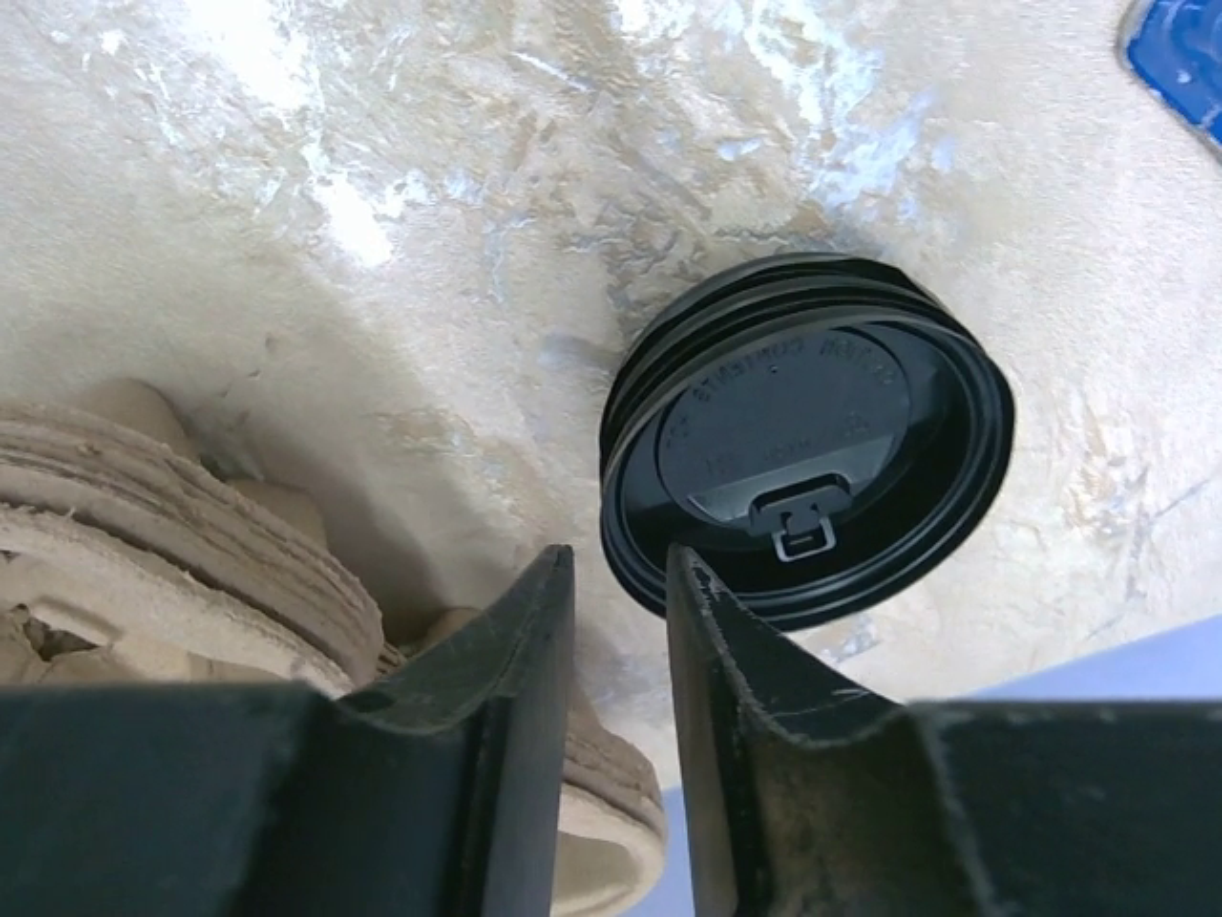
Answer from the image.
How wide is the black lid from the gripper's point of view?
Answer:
Around 9.0 cm, I'd say.
